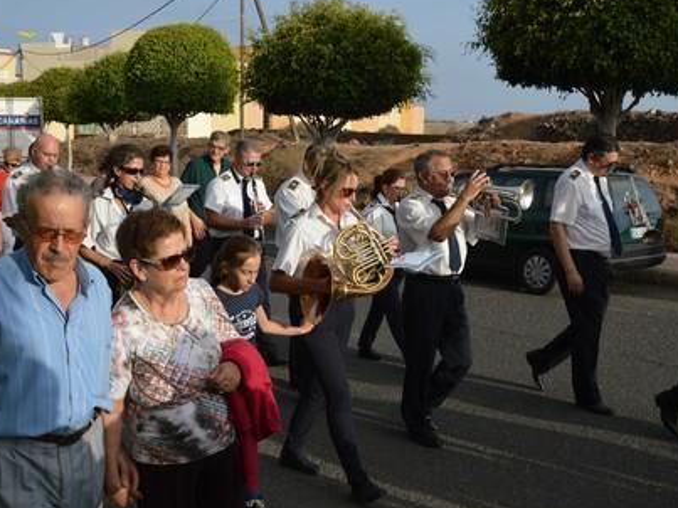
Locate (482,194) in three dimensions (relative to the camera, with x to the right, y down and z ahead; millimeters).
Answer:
(891, -372, 5699)

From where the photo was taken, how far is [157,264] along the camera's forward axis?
2.95m

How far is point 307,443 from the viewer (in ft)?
17.7

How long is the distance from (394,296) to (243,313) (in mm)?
2887

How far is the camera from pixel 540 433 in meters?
5.56

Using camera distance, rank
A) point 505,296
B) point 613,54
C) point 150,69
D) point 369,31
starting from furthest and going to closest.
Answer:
point 150,69 → point 369,31 → point 613,54 → point 505,296

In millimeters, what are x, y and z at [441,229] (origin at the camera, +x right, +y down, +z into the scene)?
(572, -135, 5098)

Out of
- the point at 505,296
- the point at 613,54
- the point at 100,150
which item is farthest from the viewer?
the point at 100,150

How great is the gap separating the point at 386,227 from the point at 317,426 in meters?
1.31

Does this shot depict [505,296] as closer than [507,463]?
No

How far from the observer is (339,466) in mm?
5064

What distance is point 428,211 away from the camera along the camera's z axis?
17.3 feet

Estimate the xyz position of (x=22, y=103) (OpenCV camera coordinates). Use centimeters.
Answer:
(-906, -431, 2701)

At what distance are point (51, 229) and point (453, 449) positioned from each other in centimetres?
328

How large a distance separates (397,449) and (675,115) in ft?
74.5

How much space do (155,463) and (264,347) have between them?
419 centimetres

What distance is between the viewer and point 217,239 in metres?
7.65

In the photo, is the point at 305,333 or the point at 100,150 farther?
the point at 100,150

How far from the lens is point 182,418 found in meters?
2.98

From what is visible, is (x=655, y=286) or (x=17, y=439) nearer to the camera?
(x=17, y=439)

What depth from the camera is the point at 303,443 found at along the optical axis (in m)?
4.99

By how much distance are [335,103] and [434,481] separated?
21.6 metres

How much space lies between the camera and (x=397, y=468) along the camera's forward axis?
5019 mm
